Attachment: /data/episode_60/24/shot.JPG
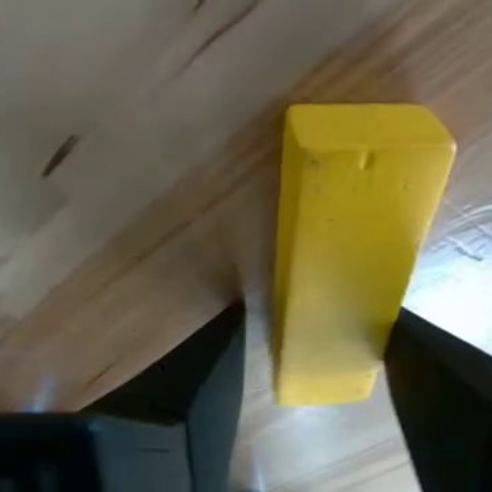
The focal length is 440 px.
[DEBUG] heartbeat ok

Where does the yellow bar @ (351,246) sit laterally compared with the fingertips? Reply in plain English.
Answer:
Roughly 0.3 centimetres to the right for the yellow bar @ (351,246).
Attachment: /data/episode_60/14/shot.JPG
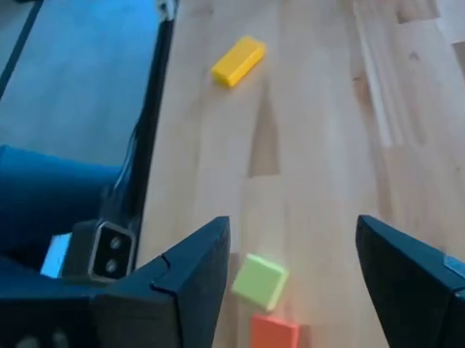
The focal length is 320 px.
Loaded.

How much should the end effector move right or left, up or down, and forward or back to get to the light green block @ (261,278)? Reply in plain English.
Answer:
Approximately 1.5 centimetres to the left, 9.2 centimetres down and 8.7 centimetres forward.
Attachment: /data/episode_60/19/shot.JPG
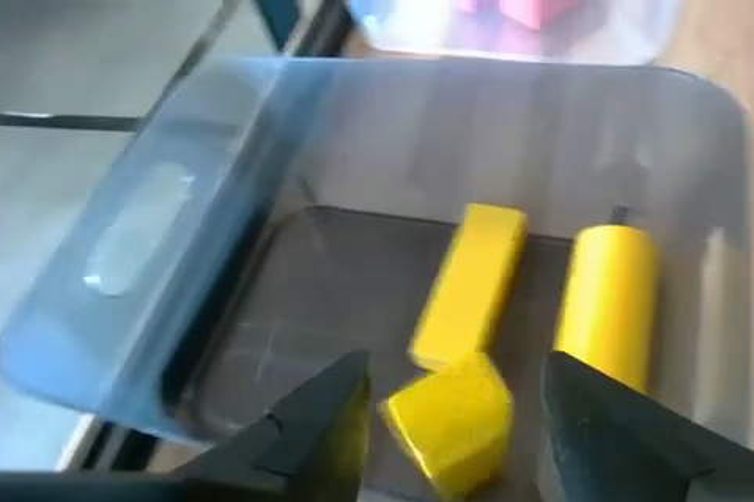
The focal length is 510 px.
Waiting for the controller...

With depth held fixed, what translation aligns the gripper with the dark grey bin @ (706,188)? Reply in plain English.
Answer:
Go 7.5 centimetres to the right and 3.2 centimetres up.
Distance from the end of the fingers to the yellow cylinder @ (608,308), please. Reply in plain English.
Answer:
The fingertips are 8.1 centimetres from the yellow cylinder @ (608,308).
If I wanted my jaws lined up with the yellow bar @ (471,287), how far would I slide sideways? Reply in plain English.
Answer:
For the yellow bar @ (471,287): 1.0 centimetres to the right.
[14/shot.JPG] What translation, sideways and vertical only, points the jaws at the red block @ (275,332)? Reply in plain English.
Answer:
Approximately 0.5 centimetres to the left and 11.7 centimetres down.
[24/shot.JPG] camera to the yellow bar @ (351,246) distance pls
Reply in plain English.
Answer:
Depth: 7.8 centimetres.
